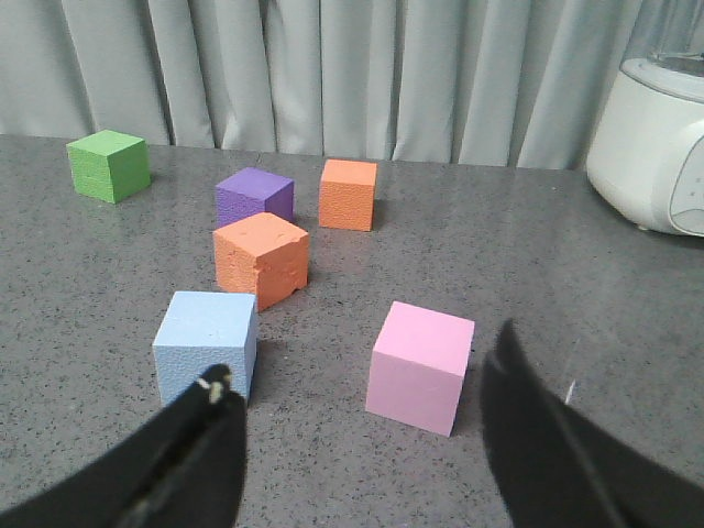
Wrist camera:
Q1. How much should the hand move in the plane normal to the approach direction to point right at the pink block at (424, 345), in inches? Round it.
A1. Right by 2 in, down by 5 in.

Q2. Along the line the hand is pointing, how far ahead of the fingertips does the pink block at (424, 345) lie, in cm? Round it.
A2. About 23 cm.

